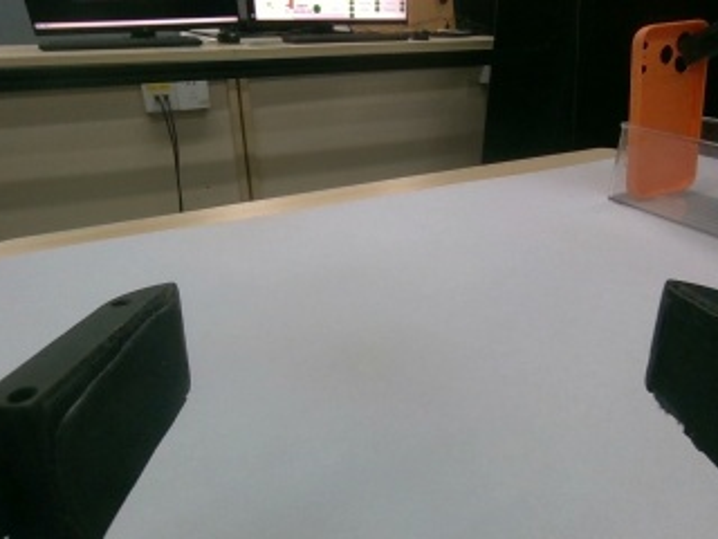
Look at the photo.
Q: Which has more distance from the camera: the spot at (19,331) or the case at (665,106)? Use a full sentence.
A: When the case at (665,106) and the spot at (19,331) are compared by camera distance, the farther is the case at (665,106).
